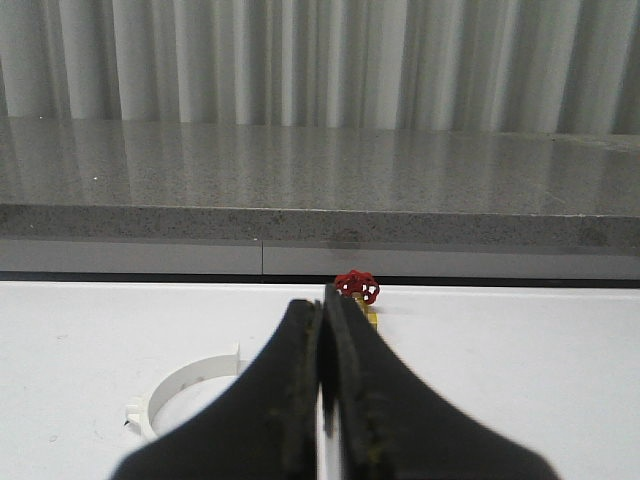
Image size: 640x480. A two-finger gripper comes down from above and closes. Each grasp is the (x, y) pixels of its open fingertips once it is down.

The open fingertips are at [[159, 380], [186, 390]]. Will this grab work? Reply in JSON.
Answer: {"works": true}

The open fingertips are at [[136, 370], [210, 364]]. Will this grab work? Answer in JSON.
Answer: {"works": false, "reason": "finger_hits_object"}

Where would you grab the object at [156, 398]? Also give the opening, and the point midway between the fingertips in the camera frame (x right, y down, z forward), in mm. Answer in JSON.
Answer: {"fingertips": [[127, 393], [205, 388]], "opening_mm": 62, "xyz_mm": [-126, 141, 402]}

